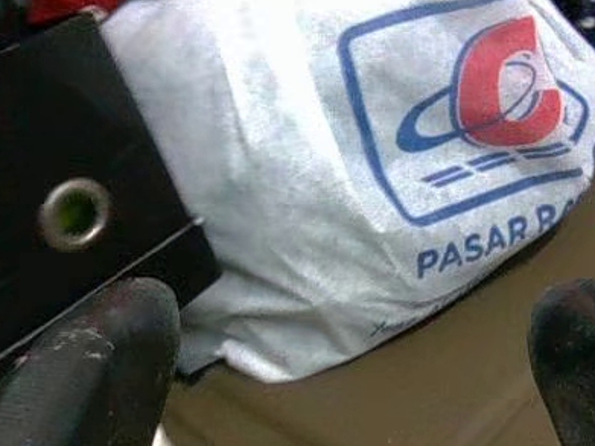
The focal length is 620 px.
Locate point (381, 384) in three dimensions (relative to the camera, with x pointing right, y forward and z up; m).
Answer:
(0.042, 0.310, -0.082)

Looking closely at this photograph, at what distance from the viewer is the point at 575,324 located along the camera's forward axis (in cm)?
8.4

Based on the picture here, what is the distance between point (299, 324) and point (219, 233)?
62 millimetres

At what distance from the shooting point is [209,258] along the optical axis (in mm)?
278

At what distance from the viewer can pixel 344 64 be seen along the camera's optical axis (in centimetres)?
30.7

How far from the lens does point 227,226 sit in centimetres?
30.9

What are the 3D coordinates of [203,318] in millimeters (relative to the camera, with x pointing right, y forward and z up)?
(-52, 339, -53)

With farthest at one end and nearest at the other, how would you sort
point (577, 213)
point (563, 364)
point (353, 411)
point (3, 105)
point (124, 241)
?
1. point (577, 213)
2. point (353, 411)
3. point (124, 241)
4. point (3, 105)
5. point (563, 364)

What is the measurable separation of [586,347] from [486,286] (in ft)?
0.936

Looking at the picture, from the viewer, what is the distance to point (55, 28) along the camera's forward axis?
223 mm

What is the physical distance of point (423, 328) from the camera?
34.0cm

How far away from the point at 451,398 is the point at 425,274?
0.216 feet

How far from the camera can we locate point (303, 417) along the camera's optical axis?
0.305 meters

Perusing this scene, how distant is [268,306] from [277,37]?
133 mm

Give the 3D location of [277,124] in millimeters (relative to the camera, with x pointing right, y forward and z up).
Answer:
(-9, 299, 46)

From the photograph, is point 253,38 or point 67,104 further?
point 253,38

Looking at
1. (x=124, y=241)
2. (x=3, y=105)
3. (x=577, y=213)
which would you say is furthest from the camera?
(x=577, y=213)

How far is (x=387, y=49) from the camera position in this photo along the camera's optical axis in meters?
0.306

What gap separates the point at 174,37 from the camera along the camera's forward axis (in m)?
0.321

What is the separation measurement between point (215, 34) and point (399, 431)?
20.9 centimetres

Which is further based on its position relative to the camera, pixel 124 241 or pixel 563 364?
pixel 124 241

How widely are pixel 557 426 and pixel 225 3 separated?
0.914 ft
